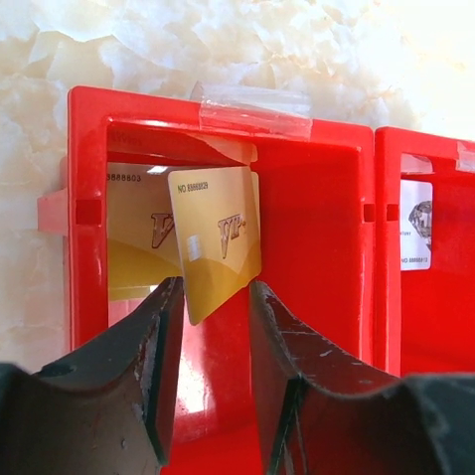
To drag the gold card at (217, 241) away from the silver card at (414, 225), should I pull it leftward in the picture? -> yes
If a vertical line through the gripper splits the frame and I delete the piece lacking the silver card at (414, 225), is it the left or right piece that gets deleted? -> left
